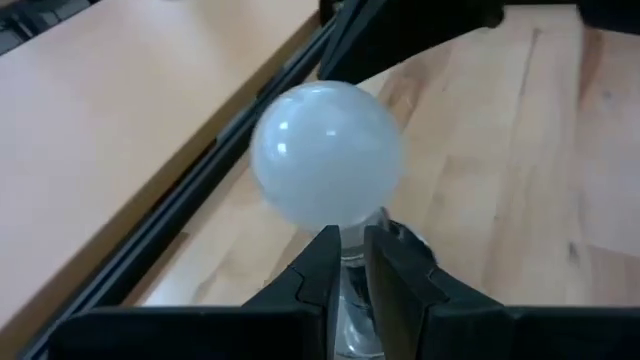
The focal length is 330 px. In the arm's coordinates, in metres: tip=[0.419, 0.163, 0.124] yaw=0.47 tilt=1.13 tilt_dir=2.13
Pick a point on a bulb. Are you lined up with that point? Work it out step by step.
Bulb: pixel (327, 151)
Spot straight below the gripper: (378, 353)
Gap right in the picture ~ -0.003 m
Gap up in the picture ~ 0.016 m
Picture right, in the arm's axes = (cos(yaw), sin(yaw)) = (cos(0.47), sin(0.47)) = (0.892, 0.453)
Picture up, in the arm's axes = (-sin(yaw), cos(yaw)) = (-0.453, 0.892)
Move = gap right * picture right + gap up * picture up = -0.003 * (0.892, 0.453) + 0.016 * (-0.453, 0.892) = (-0.010, 0.013) m
New position = tip + move = (0.419, 0.163) + (-0.010, 0.013) = (0.409, 0.176) m
Distance to move = sqrt((-0.010)**2 + 0.013**2) = 0.016 m
Lined up (within 0.02 m)? 0.016 < 0.02, so yes
